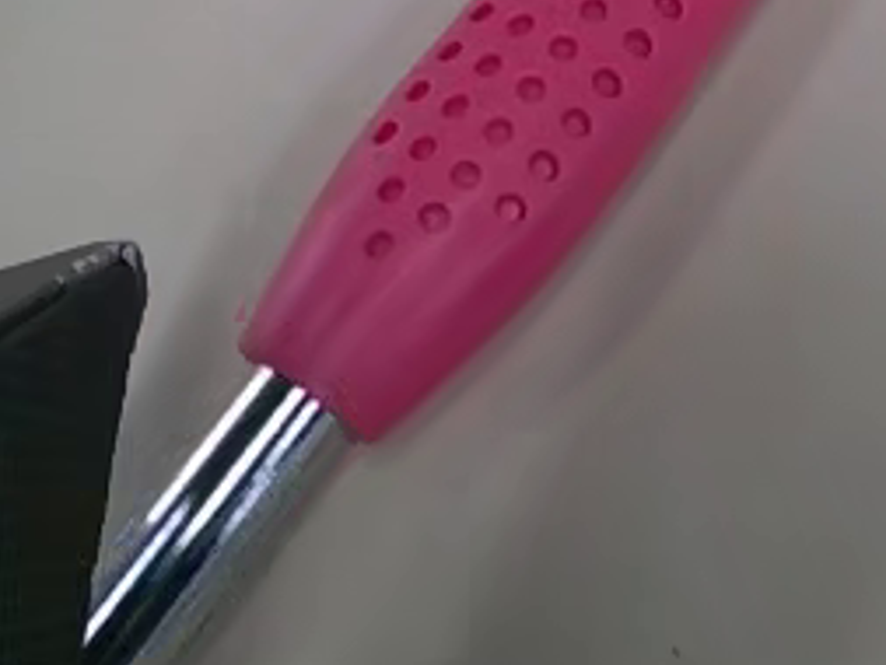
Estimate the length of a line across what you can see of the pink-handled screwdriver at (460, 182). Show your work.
Actual size: about 2.0 cm
Edge pixels: (376, 115), (557, 259)
Size in the image = sqrt((557 - 376)^2 + (259 - 115)^2) = 231 px
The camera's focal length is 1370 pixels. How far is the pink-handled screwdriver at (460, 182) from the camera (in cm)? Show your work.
Depth = focal length * actual size / size in the image = 1370 * 2.0 / 231 = 11.9 cm
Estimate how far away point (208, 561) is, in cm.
11.0
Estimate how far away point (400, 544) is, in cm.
11.2
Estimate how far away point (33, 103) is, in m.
0.134
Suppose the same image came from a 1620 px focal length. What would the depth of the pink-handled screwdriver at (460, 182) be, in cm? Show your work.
Depth = focal length * actual size / size in the image = 1620 * 2.0 / 231 = 14.0 cm
